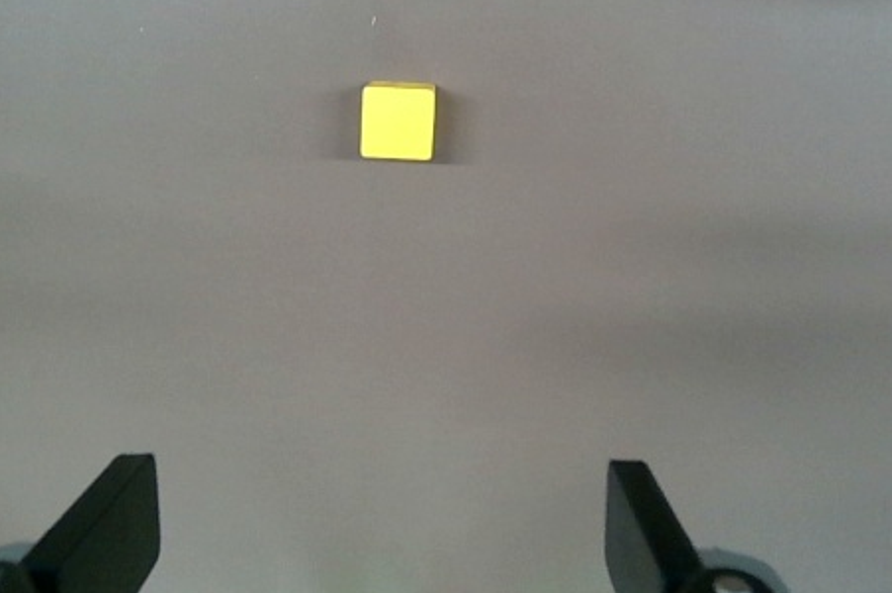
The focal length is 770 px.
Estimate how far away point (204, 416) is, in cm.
64.0
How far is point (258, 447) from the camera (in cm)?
64.6
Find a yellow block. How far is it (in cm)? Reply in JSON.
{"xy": [398, 109], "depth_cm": 52.9}
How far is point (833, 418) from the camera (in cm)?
62.4
